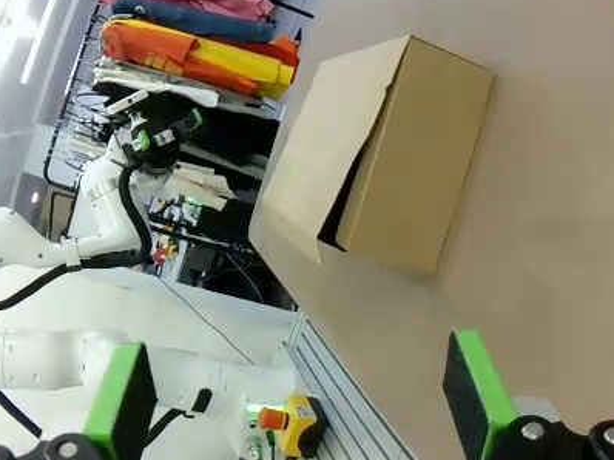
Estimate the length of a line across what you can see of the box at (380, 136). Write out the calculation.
Actual size ≈ 17.8 cm
Edge pixels: (343, 249), (413, 38)
Size in the image = sqrt((413 - 343)^2 + (249 - 38)^2) = 222 px
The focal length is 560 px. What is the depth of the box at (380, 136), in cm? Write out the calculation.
Distance = focal length * actual size / size in the image = 560 * 17.8 / 222 = 44.9 cm
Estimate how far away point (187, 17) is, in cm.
198.4
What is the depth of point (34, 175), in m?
6.196
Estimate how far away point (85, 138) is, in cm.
204.8
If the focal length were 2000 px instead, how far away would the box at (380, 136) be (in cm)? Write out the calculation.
Distance = focal length * actual size / size in the image = 2000 * 17.8 / 222 = 160.4 cm
